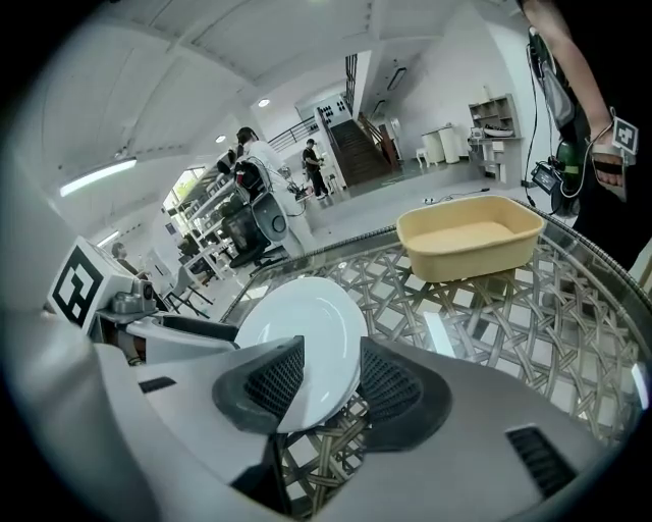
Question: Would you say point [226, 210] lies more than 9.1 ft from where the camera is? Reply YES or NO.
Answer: NO

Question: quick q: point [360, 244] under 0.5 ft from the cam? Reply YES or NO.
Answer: NO

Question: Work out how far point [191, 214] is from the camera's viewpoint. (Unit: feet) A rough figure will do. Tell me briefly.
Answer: Around 8 ft.

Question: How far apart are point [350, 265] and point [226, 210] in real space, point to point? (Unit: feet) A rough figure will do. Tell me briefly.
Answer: ~8 ft

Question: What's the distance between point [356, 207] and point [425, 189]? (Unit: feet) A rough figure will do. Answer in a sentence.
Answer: The distance is about 4 ft.

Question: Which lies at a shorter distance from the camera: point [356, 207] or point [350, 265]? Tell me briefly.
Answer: Looks like point [350, 265].

